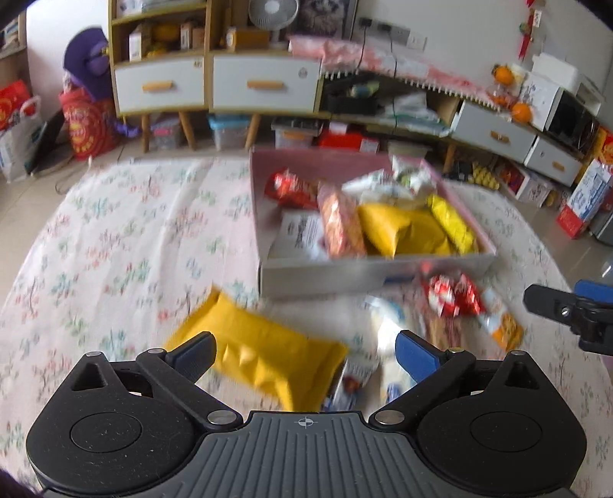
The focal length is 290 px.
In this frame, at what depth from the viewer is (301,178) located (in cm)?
37.0

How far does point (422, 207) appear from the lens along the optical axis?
315 millimetres

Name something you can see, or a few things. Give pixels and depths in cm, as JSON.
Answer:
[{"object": "cracker packet", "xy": [502, 322], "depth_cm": 24.2}, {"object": "floral cloth", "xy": [115, 249], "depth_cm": 26.3}, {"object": "yellow snack packet", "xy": [264, 358], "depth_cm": 17.2}, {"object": "pink-lined box", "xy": [345, 276], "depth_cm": 23.5}, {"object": "red wrapper", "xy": [452, 297], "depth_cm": 23.2}]

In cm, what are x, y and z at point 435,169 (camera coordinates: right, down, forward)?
(58.9, -43.7, 117.2)

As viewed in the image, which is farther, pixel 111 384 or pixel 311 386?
pixel 311 386

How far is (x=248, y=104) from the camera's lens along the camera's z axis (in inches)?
34.88

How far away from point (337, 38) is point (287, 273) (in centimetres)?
117.0

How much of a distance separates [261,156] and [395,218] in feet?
0.599

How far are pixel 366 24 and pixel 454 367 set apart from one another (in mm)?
1294

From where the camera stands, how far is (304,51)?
764 millimetres

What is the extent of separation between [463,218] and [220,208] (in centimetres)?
29.7

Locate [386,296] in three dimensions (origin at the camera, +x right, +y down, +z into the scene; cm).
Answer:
(7.4, 2.9, 26.0)

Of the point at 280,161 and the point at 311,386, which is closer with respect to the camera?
the point at 311,386

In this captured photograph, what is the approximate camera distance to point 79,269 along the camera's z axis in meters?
0.237

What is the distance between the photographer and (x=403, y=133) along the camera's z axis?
100.8 centimetres

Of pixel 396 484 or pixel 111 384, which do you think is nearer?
pixel 396 484

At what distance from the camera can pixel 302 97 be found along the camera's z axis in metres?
0.882

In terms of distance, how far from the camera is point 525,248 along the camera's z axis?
363 mm
